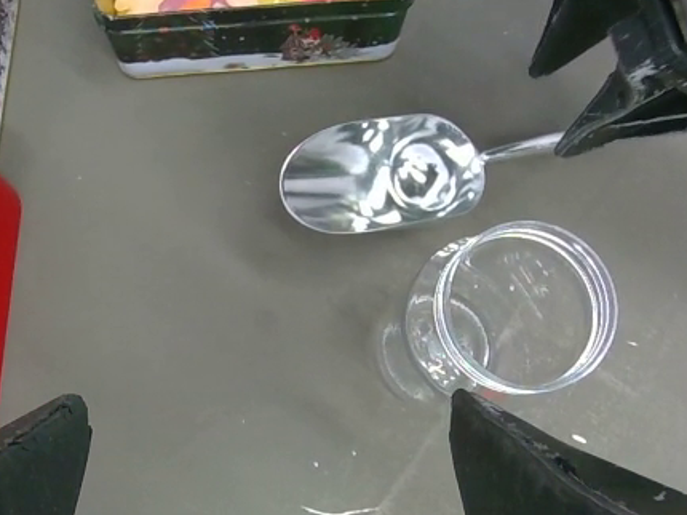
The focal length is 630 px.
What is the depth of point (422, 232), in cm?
35.7
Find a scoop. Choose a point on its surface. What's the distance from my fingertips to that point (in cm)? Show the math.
Where the fingertips would meet: pixel (266, 409), depth ≈ 14.9 cm
Scoop: pixel (376, 175), depth ≈ 30.5 cm
Forward = object depth − fingertip depth = 30.5 − 14.9 = 15.6 cm
Right of the fingertips ≈ 5.5 cm
Down from the fingertips ≈ -9.4 cm
Total distance = √(forward² + right² + down²) = √(15.6² + 5.5² + (-9.4)²) = 19.0 cm
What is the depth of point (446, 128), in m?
0.329
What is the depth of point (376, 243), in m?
0.357
